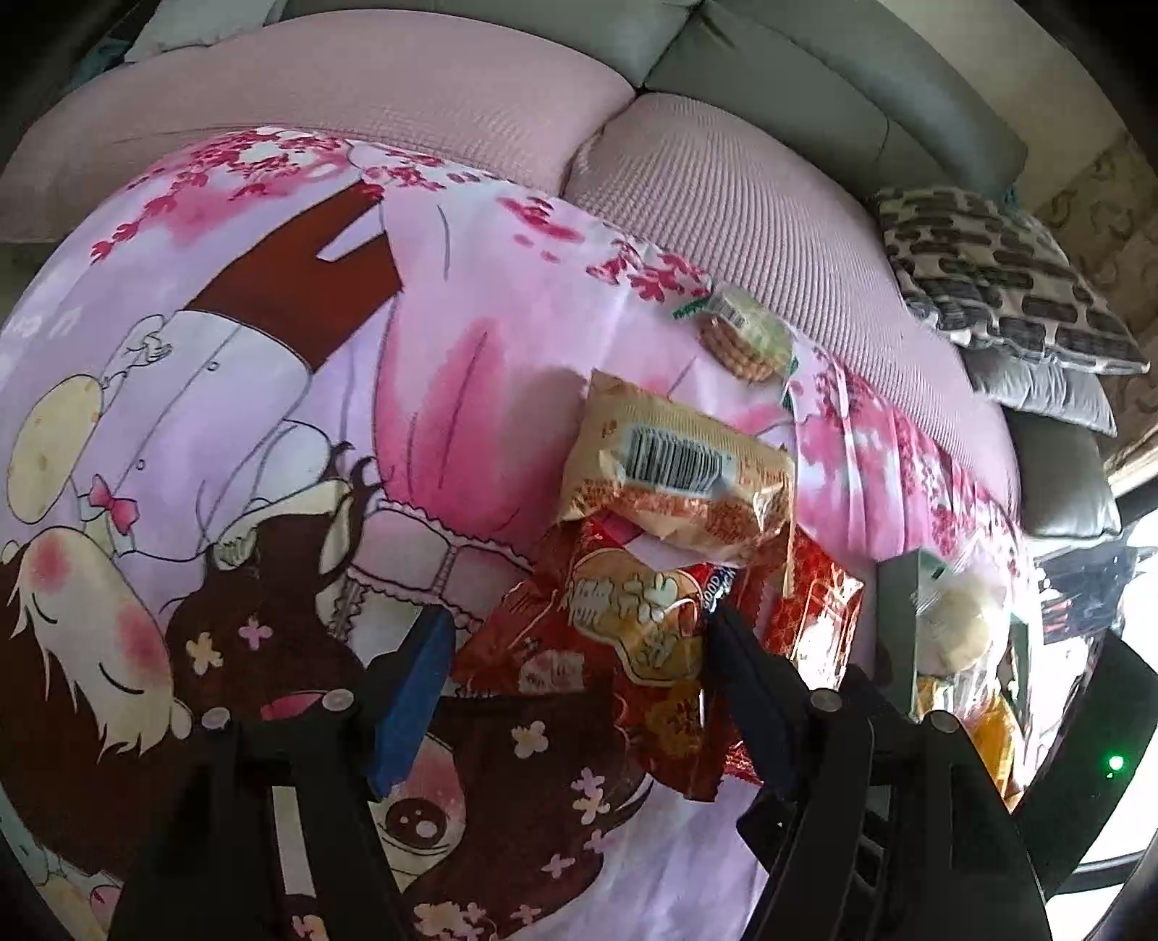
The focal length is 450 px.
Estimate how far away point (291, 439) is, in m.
0.120
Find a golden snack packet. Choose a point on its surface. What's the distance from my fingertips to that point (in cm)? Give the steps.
Where the fingertips would meet: pixel (576, 613), depth ≈ 13.1 cm
Golden snack packet: pixel (693, 481), depth ≈ 13.8 cm
Ahead = object depth - fingertip depth = 13.8 - 13.1 = 0.7 cm
Right of the fingertips ≈ 3.7 cm
Down from the fingertips ≈ -4.0 cm
Straight-line distance = √(ahead² + right² + down²) = √(0.7² + 3.7² + (-4.0)²) = 5.5 cm
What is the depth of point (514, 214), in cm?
19.8
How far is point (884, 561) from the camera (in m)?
0.211
